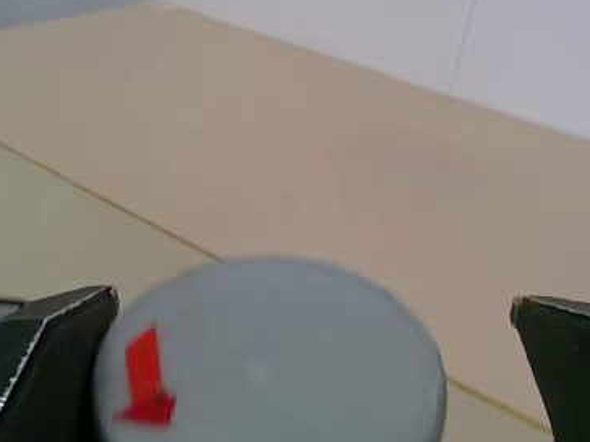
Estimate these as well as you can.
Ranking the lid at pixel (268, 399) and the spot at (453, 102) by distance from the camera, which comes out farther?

spot at (453, 102)

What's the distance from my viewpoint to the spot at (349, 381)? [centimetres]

7.5

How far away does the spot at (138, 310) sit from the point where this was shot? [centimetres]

8.4

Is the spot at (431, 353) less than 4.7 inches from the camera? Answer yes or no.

Yes

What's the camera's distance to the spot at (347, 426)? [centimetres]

7.0

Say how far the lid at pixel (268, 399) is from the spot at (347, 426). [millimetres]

9

